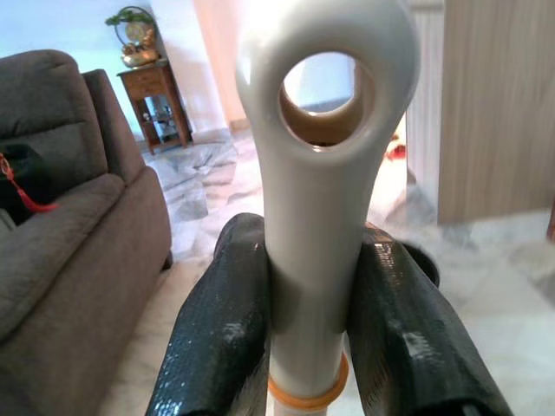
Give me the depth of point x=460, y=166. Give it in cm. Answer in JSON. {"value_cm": 127.6}
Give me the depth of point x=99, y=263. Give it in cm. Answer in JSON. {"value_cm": 94.4}
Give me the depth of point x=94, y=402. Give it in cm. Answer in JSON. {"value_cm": 89.4}
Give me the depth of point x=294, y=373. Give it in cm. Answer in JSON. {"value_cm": 9.1}
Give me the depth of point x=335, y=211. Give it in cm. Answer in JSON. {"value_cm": 6.4}
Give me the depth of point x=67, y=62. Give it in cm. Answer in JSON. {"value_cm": 104.3}
